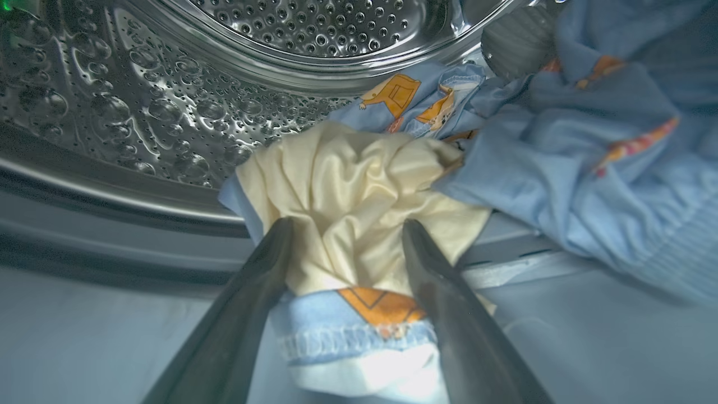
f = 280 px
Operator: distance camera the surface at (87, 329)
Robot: 0.090 m
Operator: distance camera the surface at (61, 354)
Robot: 0.083 m
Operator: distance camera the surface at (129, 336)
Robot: 0.096 m
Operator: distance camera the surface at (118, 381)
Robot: 0.088 m
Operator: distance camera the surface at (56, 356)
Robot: 0.082 m
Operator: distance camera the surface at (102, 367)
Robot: 0.088 m
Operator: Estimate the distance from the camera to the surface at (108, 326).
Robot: 0.094 m
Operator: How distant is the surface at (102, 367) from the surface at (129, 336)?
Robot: 0.011 m
